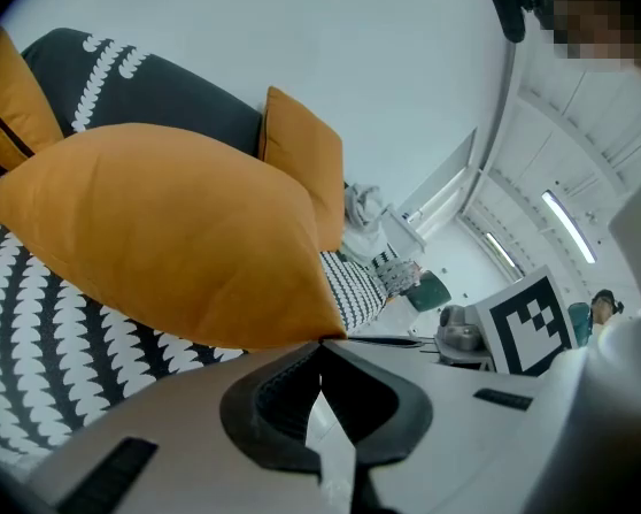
What's the z-distance of the spot at pixel (178,365) from the camera?
1. 6.6 in
2. 3.2 in
3. 1.6 in
1
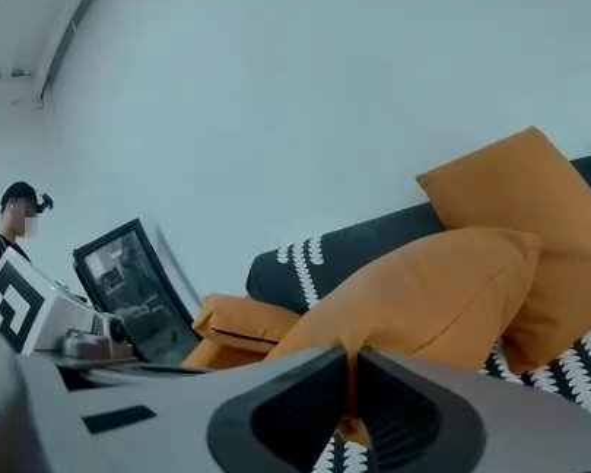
What's the z-distance of the spot at pixel (521,79) from the camera?
1. 12.8 in
2. 2.2 in
3. 3.9 in
4. 7.1 in
1
